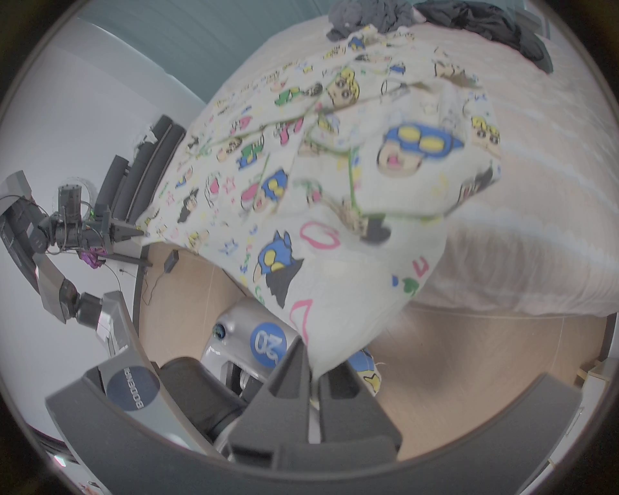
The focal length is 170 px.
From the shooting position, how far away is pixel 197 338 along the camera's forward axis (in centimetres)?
78.6

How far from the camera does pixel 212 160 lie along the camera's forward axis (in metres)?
0.217

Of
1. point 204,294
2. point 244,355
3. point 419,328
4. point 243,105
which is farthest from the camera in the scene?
point 204,294

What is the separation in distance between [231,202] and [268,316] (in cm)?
27.7

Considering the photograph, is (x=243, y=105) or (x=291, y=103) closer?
(x=291, y=103)

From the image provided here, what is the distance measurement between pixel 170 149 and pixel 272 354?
2176 mm

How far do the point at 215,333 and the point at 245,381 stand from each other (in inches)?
6.63

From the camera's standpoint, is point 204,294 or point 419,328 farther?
point 204,294

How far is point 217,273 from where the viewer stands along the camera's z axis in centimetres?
83.1

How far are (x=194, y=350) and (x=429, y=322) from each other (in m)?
1.174

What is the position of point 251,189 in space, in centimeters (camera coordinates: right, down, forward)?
(-6.0, -6.1, 16.4)

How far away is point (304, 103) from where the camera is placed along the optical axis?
0.579 ft

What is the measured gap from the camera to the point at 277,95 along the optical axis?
0.226m

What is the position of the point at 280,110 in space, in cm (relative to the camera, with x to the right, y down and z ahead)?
(-4.1, -19.8, 19.7)

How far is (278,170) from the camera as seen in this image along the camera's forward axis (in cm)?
15.1

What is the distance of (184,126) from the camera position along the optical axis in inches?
55.07

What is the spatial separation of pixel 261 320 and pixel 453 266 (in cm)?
36.8

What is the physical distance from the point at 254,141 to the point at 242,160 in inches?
1.18

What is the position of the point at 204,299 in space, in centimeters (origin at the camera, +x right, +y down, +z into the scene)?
(-59.7, 29.4, 83.3)

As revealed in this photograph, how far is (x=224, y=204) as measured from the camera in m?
0.182

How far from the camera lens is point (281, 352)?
12.04 inches

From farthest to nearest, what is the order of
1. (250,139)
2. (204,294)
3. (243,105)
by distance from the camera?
(204,294) > (243,105) > (250,139)

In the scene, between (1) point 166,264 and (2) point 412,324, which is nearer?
(2) point 412,324
